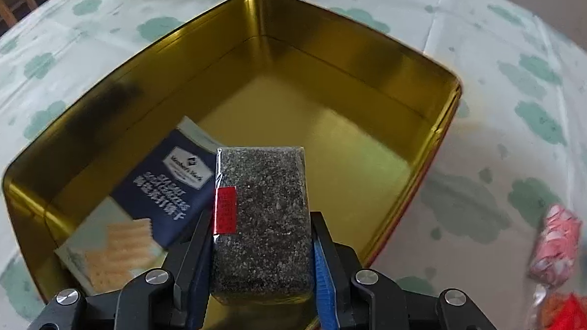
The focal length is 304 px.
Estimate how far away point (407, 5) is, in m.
0.296
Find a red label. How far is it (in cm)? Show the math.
Location: (225, 210)
Endpoints: (225, 186), (225, 234)
Size in pixels = 234 - 186 = 48 px
True size ≈ 1.8 cm
Distance from the camera = focal length * true size / size in pixels = 304 * 1.8 / 48 = 11.4 cm
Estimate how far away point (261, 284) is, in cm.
9.4
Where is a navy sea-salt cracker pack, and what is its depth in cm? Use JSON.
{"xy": [160, 195], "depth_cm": 15.9}
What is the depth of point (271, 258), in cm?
9.8
